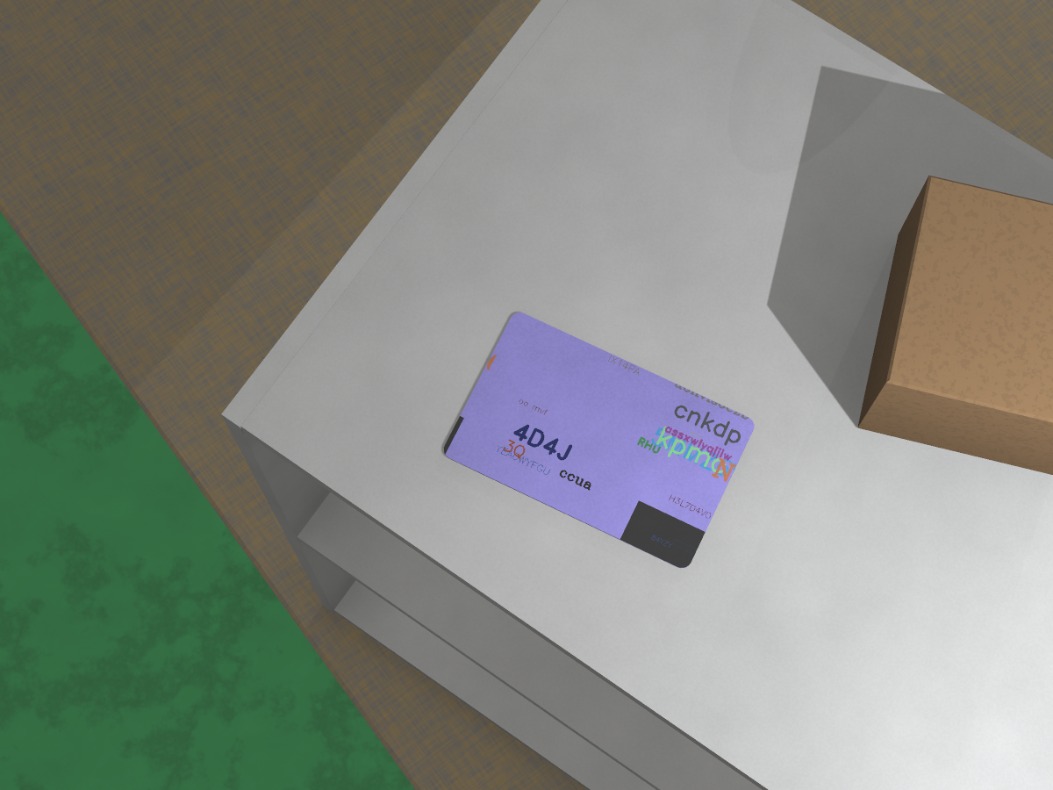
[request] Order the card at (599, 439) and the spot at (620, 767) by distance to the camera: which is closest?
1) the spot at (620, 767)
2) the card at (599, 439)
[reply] 2
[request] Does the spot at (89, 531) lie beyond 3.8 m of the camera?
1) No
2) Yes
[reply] 1
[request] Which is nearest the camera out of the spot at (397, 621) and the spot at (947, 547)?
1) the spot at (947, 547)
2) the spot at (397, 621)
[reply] 1
